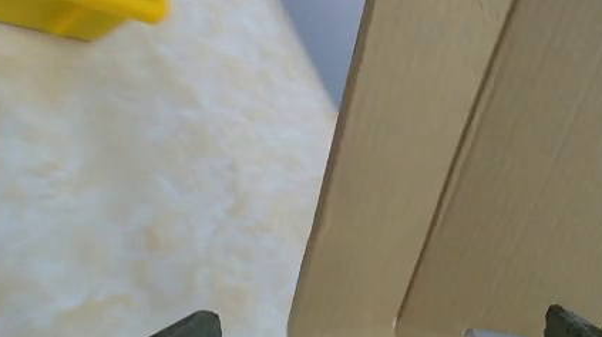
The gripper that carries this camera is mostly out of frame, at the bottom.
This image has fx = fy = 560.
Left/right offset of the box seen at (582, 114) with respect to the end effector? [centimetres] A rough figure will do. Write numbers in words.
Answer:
right seven centimetres
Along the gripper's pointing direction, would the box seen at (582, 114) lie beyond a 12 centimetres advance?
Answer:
no
